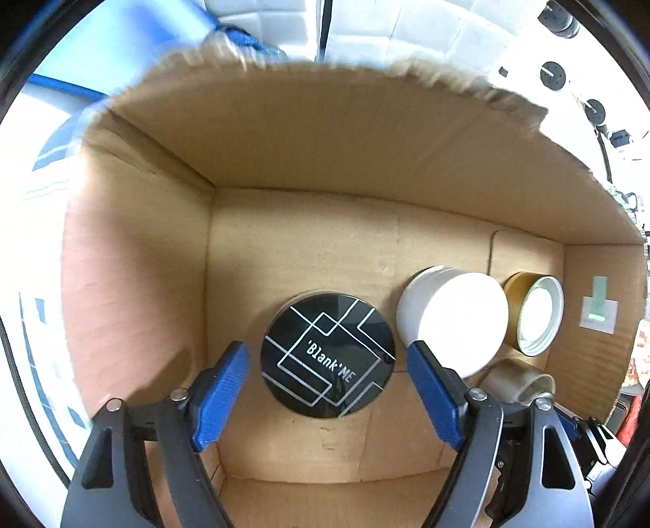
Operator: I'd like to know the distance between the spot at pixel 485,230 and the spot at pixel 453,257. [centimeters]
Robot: 3.5 cm
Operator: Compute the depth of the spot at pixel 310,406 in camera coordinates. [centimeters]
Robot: 11.7 cm
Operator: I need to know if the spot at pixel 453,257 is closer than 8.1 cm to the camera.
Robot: No
